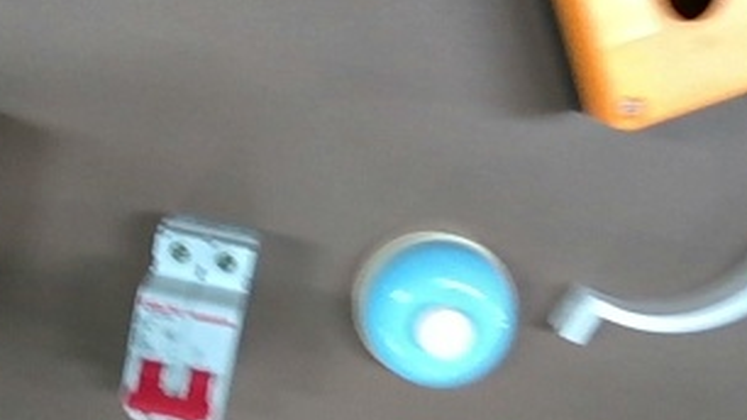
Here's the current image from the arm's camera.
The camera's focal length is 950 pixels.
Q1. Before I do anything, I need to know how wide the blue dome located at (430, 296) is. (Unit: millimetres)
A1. ~63 millimeters

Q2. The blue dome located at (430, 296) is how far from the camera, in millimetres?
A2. ~358 millimeters

